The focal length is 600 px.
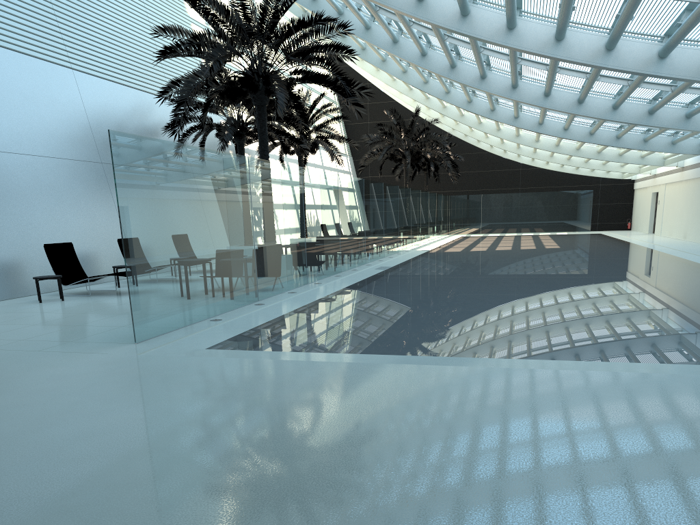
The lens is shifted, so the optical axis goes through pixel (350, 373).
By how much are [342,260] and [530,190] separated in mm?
28548

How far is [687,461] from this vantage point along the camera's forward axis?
3.73 meters

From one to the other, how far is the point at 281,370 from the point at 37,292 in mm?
8882

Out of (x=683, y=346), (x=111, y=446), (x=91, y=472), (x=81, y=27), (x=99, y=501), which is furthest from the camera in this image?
(x=81, y=27)

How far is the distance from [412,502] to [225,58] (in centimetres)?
1154

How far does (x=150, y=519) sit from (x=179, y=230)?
6409 millimetres

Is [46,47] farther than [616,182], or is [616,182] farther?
[616,182]

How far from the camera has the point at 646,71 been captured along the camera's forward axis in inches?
443

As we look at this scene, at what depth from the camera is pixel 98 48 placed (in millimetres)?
17713

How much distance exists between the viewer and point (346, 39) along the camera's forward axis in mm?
23890

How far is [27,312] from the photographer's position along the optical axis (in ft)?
36.5

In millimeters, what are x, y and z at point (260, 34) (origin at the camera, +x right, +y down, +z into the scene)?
(-1862, -7018, 12343)

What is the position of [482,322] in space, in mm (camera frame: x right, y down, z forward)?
(1963, -744, 8800)

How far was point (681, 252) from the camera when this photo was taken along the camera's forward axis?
20.3 metres

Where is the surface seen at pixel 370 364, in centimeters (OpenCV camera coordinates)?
(22, -9, 638)

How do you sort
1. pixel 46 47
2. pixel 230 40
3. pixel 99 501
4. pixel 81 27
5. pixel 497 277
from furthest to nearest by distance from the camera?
pixel 81 27 → pixel 46 47 → pixel 497 277 → pixel 230 40 → pixel 99 501

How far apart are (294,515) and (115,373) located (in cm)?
393

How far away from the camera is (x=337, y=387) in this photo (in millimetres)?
5559

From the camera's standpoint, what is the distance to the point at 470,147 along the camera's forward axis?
41.1 metres

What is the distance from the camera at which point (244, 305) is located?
430 inches

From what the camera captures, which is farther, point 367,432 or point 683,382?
point 683,382

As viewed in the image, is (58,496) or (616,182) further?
(616,182)

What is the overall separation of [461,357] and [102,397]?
377 cm
